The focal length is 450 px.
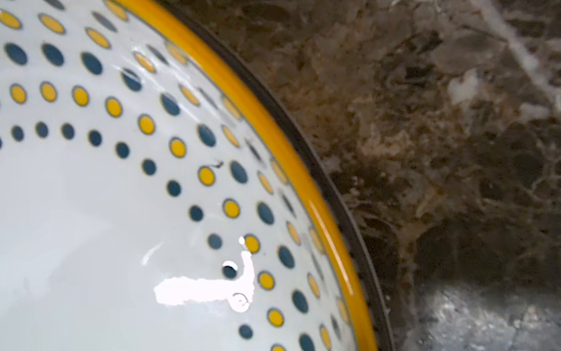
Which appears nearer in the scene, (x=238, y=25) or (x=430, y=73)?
(x=430, y=73)

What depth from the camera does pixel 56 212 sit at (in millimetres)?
150

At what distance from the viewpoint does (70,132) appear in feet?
0.459

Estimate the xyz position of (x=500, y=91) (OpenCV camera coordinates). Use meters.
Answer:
(0.057, -0.021, 0.109)

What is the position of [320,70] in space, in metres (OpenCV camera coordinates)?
(0.012, -0.028, 0.129)

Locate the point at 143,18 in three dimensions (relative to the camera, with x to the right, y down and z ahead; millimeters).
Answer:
(-25, -28, 93)

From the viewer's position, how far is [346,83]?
127 mm

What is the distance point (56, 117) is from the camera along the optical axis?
0.140 metres

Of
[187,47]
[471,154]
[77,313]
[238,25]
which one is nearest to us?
[187,47]

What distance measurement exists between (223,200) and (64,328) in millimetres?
76

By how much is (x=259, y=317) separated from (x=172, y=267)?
3.0cm

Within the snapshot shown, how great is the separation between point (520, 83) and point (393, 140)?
3.6 centimetres

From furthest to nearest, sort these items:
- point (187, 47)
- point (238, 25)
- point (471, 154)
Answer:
1. point (238, 25)
2. point (471, 154)
3. point (187, 47)

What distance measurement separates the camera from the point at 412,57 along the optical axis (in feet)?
0.385

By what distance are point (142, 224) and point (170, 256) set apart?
1.2 cm

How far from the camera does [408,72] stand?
119 mm

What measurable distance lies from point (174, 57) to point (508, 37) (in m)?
0.080

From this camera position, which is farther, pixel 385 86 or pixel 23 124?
pixel 23 124

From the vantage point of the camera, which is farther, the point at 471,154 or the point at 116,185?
the point at 116,185

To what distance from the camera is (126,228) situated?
0.470 feet

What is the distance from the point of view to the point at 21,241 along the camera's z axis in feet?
0.520

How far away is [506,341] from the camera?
122 millimetres

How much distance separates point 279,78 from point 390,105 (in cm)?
3.4
